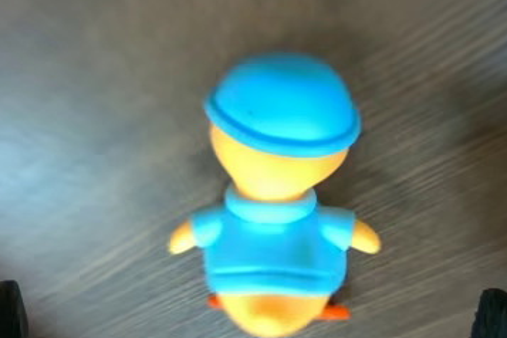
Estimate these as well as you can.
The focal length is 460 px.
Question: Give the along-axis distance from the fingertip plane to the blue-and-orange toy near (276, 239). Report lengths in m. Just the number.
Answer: 0.060

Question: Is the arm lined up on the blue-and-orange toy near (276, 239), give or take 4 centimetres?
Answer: yep

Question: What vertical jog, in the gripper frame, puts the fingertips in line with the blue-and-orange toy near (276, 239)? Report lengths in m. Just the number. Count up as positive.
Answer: -0.028

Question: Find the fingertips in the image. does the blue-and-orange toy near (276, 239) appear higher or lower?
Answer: higher

